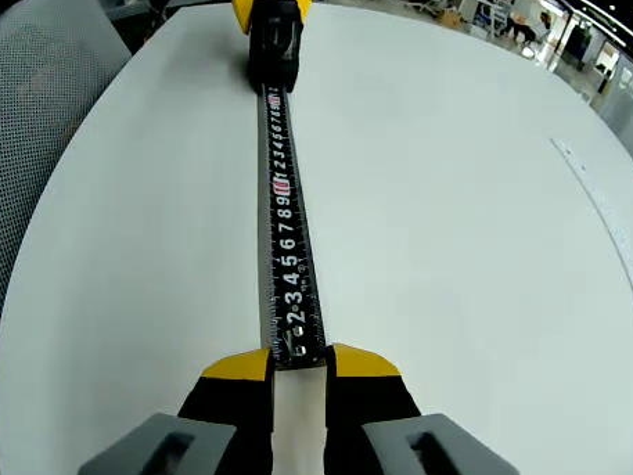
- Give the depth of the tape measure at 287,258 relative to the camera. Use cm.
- Approx. 15 cm
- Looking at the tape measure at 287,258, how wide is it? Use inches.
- Approx. 1 in
